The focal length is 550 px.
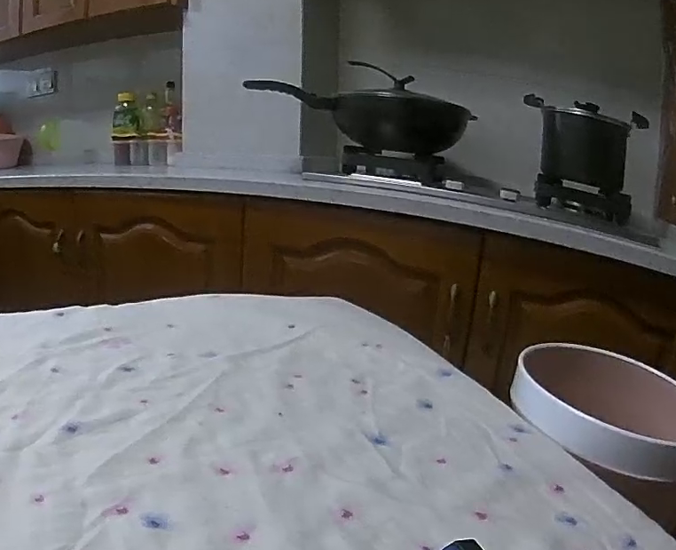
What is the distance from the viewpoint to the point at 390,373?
1.460ft

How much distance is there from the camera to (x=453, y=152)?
4.625ft

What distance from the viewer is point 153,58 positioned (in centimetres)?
160.7

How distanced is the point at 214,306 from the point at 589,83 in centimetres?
119.7

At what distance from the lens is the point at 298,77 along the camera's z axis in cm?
124.8

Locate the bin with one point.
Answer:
(611, 421)

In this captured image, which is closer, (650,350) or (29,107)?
(650,350)

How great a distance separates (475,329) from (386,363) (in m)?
0.52

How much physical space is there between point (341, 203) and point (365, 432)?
0.66m

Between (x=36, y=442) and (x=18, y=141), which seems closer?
(x=36, y=442)

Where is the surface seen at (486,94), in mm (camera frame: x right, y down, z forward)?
(403, -478, 1355)

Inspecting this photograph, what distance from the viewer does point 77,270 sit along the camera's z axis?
3.838 ft

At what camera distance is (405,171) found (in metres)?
1.16

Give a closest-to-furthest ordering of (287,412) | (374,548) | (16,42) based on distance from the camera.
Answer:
(374,548) → (287,412) → (16,42)

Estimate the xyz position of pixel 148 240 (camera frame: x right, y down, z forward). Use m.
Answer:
(-0.391, -0.080, 1.104)

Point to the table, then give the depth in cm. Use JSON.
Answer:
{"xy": [232, 446], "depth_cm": 31.0}

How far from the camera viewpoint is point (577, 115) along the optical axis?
1020mm

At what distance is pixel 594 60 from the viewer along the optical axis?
1.25 metres

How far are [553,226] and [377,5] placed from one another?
2.843 ft
